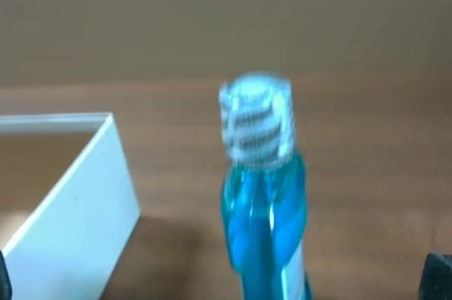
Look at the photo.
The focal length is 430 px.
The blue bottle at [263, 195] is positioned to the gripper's right.
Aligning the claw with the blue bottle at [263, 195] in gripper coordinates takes 16 millimeters to the right and 34 millimeters down.
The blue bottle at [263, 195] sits 180 millimeters from the camera.
